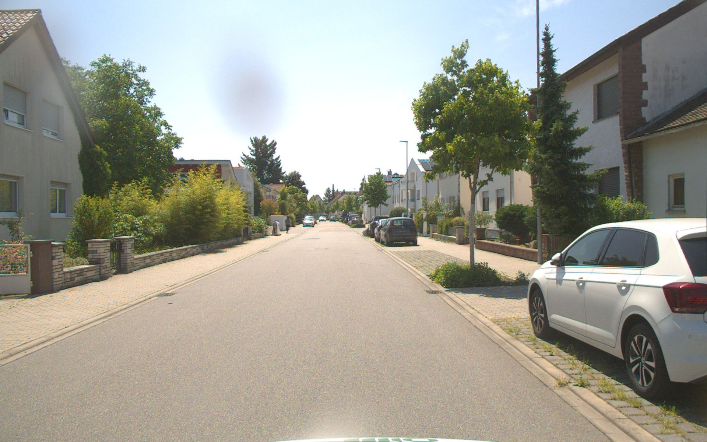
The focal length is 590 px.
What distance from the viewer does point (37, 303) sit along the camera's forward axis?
1101 cm

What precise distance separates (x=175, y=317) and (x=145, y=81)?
93.5 ft

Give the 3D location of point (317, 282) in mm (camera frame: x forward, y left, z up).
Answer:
(13760, 977, -1428)

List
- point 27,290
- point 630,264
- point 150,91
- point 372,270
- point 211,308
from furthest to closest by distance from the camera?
point 150,91 > point 372,270 > point 27,290 > point 211,308 > point 630,264

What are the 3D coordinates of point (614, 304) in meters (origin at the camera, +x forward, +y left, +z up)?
(5.60, -2.40, -0.78)

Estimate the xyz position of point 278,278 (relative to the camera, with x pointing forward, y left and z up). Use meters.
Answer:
(14.83, 2.01, -1.46)

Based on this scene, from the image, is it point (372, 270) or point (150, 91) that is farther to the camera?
point (150, 91)

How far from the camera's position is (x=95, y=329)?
877 cm

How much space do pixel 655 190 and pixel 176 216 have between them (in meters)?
19.7

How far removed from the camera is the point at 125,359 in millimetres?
6562

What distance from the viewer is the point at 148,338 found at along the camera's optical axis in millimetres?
7714

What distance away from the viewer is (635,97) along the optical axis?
59.7 ft

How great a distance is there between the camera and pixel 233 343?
7321mm

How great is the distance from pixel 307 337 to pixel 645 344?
3993 mm

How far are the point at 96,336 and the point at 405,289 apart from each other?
20.4ft

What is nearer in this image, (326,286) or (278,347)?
(278,347)

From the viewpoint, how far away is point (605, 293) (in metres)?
5.77

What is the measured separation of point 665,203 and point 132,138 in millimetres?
26491

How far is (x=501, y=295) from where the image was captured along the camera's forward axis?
1103 cm

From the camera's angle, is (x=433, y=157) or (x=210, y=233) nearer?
(x=433, y=157)

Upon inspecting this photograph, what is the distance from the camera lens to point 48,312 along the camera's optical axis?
10085 millimetres

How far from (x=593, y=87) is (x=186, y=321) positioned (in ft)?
58.4

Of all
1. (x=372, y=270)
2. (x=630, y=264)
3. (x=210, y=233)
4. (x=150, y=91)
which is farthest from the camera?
(x=150, y=91)
